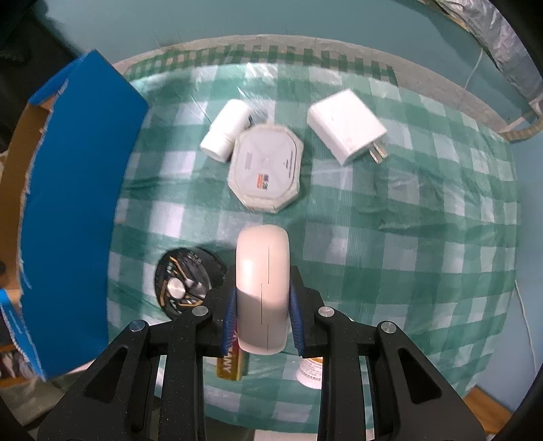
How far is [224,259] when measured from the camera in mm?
166

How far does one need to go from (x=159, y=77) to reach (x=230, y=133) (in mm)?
165

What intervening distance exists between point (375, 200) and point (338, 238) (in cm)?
4.6

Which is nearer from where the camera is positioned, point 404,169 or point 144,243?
point 404,169

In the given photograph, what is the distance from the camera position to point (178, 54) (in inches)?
24.02

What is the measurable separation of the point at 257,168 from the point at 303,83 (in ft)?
0.367

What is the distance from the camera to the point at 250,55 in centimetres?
55.9

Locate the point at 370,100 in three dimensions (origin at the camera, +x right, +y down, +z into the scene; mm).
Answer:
(109, -120, 166)

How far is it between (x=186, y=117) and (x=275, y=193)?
130mm

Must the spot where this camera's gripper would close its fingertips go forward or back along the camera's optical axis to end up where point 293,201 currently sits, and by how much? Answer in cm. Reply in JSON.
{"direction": "forward", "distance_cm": 3.6}

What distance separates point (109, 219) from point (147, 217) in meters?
0.049

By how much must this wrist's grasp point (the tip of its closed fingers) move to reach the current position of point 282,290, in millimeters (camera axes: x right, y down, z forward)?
(7, -5, -41)

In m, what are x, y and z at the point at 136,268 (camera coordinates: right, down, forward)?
(-0.124, 0.048, 0.174)

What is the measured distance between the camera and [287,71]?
0.179 meters

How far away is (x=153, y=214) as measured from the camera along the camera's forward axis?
17.8 cm

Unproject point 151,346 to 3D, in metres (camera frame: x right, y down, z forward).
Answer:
(-0.040, 0.046, 0.058)

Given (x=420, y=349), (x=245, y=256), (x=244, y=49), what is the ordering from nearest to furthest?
1. (x=245, y=256)
2. (x=420, y=349)
3. (x=244, y=49)

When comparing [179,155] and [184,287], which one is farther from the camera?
[179,155]

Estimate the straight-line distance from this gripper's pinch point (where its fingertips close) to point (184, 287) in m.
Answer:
0.056

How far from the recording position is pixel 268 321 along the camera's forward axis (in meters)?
0.086

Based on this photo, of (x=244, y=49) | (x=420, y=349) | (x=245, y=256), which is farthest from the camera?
(x=244, y=49)

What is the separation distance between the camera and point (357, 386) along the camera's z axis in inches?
1.53

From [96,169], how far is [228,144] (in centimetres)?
12.9

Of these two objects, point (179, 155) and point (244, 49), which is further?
point (244, 49)

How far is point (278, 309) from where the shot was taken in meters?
0.087

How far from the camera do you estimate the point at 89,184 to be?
5.48 inches

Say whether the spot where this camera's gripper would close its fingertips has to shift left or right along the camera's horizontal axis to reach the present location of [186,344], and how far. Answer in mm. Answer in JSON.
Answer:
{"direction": "left", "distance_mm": 26}
